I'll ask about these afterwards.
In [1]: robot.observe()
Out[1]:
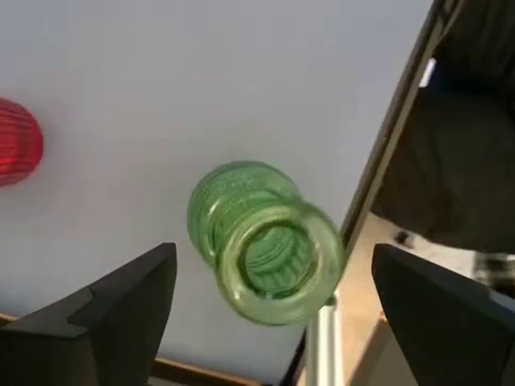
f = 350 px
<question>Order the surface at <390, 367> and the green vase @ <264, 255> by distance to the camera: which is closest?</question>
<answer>the green vase @ <264, 255></answer>
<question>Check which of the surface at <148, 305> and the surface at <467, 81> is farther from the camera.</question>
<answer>the surface at <467, 81></answer>
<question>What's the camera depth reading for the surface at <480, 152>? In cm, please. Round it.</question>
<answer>50 centimeters</answer>
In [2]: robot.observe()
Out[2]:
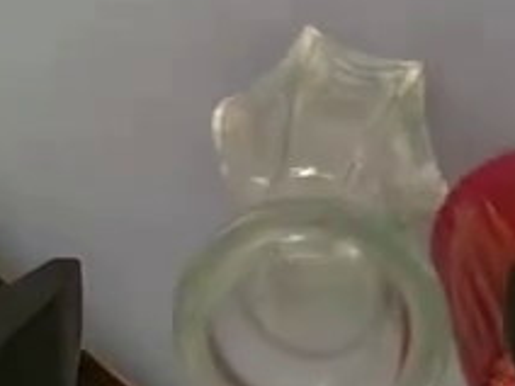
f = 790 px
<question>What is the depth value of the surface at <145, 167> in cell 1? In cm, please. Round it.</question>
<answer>25 centimeters</answer>
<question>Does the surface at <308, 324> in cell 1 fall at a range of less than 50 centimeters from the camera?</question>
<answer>yes</answer>
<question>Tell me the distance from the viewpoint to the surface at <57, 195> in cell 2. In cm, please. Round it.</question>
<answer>24 centimeters</answer>
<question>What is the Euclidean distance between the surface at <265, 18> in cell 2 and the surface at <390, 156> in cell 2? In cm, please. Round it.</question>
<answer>5 centimeters</answer>
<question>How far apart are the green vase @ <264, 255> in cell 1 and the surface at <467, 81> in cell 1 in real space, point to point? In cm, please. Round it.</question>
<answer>54 centimeters</answer>
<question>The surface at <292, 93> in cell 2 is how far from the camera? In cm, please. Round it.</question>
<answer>23 centimeters</answer>
